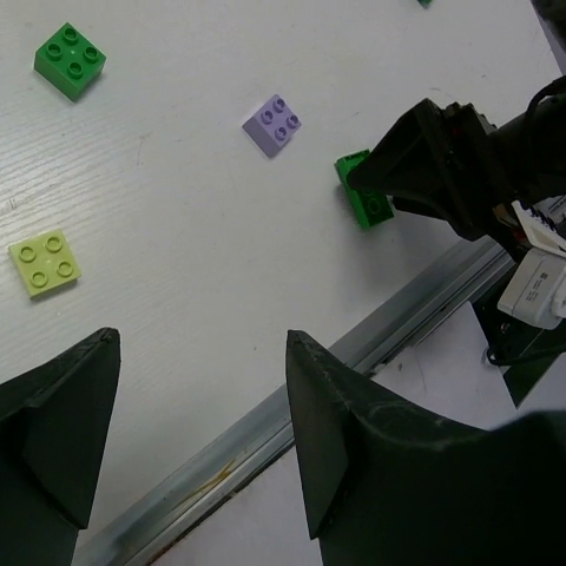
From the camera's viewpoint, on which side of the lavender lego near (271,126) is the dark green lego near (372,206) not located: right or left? Left.
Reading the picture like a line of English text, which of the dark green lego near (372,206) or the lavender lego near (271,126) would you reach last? The dark green lego.
